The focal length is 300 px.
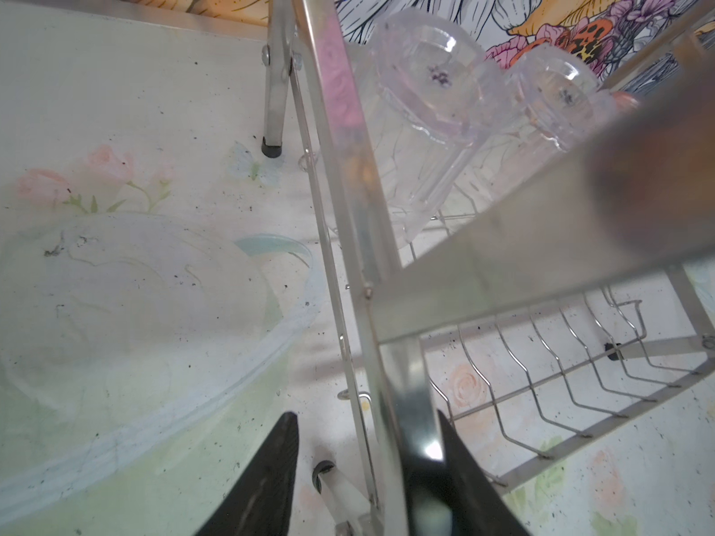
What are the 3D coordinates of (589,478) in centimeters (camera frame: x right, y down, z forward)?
(19.7, 16.7, 25.8)

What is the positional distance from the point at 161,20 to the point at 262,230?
0.675 ft

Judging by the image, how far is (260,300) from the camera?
8.36 inches

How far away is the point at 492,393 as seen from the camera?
24.9cm

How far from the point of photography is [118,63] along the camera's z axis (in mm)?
229

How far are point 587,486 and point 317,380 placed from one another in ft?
0.81

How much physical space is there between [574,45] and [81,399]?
64.3 centimetres

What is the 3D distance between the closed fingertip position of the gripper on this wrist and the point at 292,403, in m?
0.12

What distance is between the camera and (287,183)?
0.805 feet

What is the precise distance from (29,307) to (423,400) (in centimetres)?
22.3

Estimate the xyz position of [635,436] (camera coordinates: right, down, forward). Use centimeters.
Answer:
(26.6, 15.0, 28.8)

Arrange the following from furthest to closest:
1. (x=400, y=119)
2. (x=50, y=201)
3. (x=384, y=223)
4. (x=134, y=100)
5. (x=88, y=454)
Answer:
(x=134, y=100) → (x=50, y=201) → (x=88, y=454) → (x=400, y=119) → (x=384, y=223)

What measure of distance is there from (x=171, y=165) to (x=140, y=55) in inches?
3.82

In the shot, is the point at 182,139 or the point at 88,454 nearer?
the point at 88,454

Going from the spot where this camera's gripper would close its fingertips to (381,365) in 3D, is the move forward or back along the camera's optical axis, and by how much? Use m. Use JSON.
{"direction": "back", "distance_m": 0.025}

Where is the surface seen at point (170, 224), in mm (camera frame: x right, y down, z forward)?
(-128, -28, 207)

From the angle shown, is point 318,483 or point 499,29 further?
point 499,29

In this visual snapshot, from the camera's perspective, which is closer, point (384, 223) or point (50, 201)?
point (384, 223)

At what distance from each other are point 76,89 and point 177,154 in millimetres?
78

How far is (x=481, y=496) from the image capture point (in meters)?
0.06

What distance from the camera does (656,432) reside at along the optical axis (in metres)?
0.30

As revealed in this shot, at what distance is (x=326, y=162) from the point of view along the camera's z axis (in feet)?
0.29

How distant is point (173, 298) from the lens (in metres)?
0.20

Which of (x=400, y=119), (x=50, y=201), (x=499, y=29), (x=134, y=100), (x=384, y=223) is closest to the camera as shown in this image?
(x=384, y=223)

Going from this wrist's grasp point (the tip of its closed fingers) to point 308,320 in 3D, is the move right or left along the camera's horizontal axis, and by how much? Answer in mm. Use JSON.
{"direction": "left", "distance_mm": 36}

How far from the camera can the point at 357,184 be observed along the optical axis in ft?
0.27

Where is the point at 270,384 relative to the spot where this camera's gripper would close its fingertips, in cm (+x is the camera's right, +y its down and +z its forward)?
(-5.7, 2.3, 10.4)
